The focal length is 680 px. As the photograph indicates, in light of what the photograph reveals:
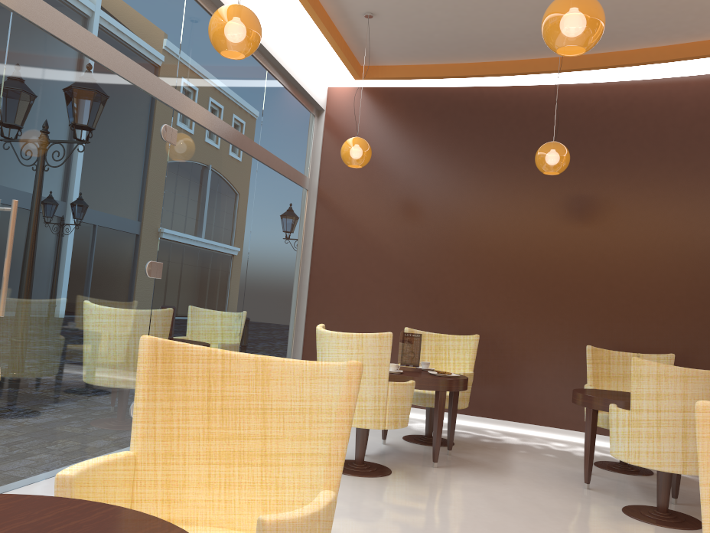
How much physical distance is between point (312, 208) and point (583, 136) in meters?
3.15

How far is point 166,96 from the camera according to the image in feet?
16.0

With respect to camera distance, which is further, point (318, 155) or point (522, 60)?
point (318, 155)

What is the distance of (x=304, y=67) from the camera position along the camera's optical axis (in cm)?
739

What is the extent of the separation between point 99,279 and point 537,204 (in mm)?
4870

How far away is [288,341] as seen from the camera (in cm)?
779

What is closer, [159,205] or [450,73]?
[159,205]

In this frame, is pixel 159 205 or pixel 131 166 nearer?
pixel 131 166

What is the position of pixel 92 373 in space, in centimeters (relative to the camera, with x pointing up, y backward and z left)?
(-68, -428, 167)

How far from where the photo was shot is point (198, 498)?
6.77ft

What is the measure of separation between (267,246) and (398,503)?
347 cm

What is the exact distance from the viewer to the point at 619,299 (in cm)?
703

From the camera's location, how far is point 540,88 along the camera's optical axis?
754 centimetres

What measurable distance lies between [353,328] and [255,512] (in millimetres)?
5899

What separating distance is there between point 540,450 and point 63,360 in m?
4.33

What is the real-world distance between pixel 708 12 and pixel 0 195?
582 cm

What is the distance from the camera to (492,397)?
7.43 m

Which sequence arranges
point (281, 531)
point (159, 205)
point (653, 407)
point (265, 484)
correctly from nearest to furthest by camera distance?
point (281, 531)
point (265, 484)
point (653, 407)
point (159, 205)

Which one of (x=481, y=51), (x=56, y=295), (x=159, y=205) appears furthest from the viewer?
(x=481, y=51)

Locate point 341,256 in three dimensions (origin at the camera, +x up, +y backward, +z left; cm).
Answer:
(12, -804, 16)

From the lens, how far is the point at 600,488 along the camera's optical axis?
5075 mm

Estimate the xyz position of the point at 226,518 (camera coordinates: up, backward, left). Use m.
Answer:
(-0.76, -2.06, 0.39)

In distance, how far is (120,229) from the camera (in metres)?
4.46
